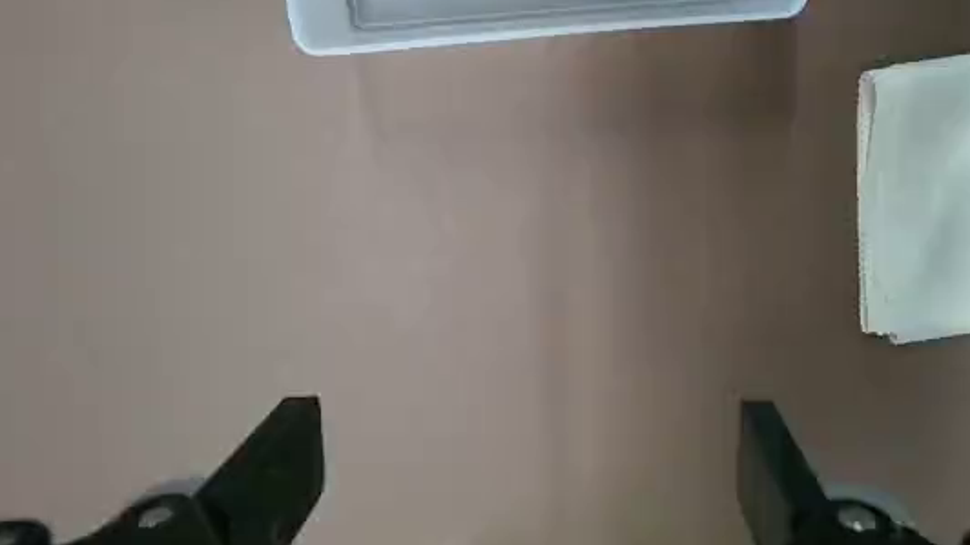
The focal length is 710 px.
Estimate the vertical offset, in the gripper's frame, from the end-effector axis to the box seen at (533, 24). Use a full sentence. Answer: The gripper's vertical error to the box seen at (533, 24), expressed in its own frame, is 11.5cm up.
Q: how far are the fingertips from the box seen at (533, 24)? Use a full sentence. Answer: The separation between the fingertips and the box seen at (533, 24) measures 36.7cm.
